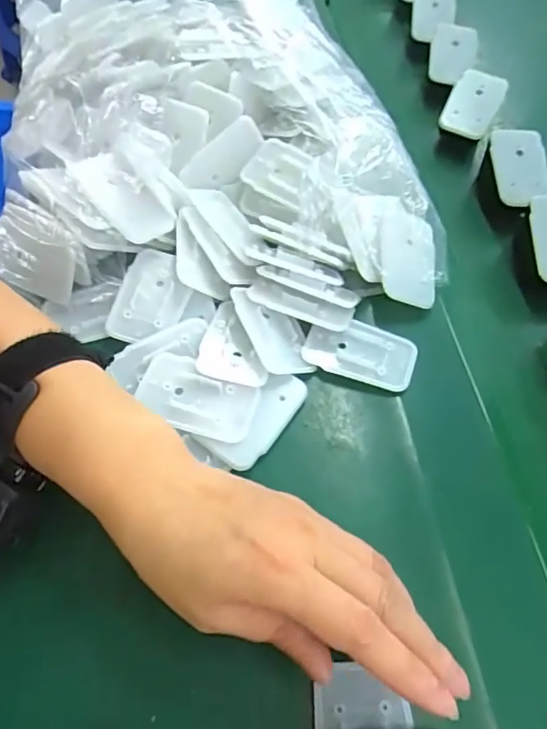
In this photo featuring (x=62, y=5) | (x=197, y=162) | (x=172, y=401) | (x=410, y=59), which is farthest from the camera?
(x=410, y=59)

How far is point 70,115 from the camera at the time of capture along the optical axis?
0.34m

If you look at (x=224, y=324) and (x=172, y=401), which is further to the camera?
(x=224, y=324)

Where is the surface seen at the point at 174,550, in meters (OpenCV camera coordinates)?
(-0.039, 0.073, 0.201)

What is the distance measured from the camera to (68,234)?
31.9cm

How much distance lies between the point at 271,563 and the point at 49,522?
0.13 m

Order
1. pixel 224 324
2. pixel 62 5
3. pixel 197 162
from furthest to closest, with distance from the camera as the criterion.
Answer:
pixel 62 5, pixel 197 162, pixel 224 324

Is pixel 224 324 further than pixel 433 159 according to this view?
No

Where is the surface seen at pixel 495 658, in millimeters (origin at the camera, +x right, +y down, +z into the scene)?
(224, 296, 516)

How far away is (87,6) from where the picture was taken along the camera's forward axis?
41.1 cm

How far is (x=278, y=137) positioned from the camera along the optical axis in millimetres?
378

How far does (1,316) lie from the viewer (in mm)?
245

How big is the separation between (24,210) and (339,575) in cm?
29.3

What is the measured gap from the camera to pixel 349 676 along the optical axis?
0.778 feet

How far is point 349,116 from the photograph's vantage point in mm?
354

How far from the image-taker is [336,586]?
0.20 metres

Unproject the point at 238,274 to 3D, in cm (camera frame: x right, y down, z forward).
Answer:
(-2.3, -6.0, 34.2)

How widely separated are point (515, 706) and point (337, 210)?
49.7 cm

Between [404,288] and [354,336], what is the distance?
4.6cm

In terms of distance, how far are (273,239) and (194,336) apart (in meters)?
0.09

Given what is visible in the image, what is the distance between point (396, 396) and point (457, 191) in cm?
22.9

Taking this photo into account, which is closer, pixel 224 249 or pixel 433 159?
pixel 224 249

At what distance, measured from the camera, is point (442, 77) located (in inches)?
18.75
